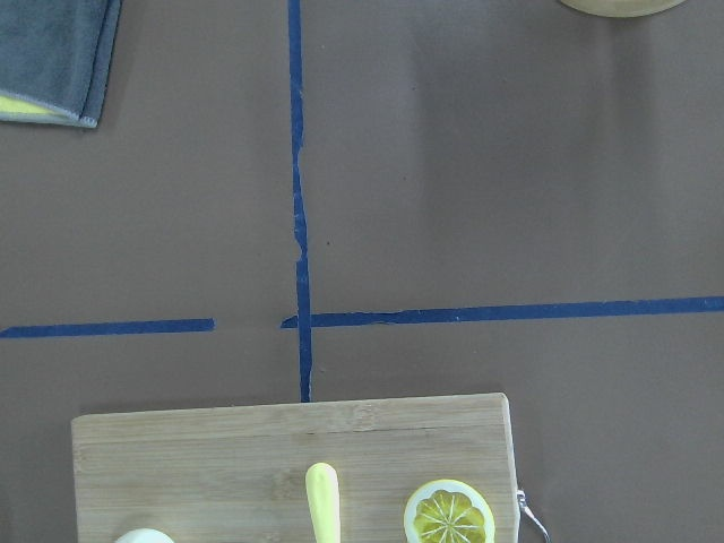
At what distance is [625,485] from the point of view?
352mm

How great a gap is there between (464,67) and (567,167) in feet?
0.341

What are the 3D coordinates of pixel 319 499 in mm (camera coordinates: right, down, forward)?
(-30, 158, 361)

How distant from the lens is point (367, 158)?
39.1cm

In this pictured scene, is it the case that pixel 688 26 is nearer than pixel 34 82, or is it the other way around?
pixel 688 26

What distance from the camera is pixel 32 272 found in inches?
17.20

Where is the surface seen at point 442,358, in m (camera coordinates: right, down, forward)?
(0.057, 0.063, 0.376)

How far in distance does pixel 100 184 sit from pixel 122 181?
21 mm

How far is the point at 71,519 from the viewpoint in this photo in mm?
421

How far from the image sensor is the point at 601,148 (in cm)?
36.3

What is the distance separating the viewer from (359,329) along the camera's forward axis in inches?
15.24

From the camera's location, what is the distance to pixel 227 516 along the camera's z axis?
381 millimetres

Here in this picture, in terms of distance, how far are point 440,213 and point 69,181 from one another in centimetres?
30.6

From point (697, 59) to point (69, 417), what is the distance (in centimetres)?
54.1

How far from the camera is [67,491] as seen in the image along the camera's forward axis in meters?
0.422

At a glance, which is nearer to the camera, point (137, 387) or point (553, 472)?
point (553, 472)

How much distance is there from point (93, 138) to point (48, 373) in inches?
7.79

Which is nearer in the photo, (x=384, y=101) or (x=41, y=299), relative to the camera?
(x=384, y=101)

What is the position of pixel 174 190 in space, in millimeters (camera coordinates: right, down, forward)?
(-150, -63, 417)

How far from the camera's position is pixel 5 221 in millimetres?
443
